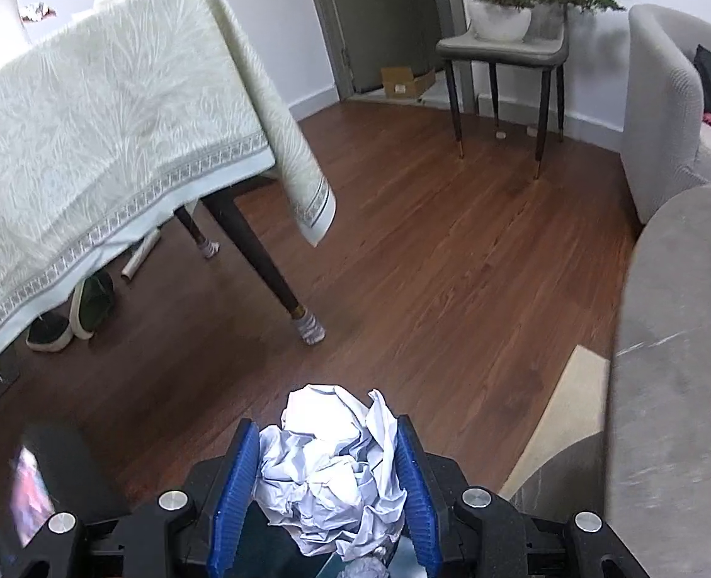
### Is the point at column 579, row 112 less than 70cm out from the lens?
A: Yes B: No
B

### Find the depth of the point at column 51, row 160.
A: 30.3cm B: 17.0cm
A

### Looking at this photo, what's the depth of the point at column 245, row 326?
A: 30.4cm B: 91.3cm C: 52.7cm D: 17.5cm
B

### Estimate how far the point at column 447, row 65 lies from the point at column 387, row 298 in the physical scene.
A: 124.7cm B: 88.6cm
B

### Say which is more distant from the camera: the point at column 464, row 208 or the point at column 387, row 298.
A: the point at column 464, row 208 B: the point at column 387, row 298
A

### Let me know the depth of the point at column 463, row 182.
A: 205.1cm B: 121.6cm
B

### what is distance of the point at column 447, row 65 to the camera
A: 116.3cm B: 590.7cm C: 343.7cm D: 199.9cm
A

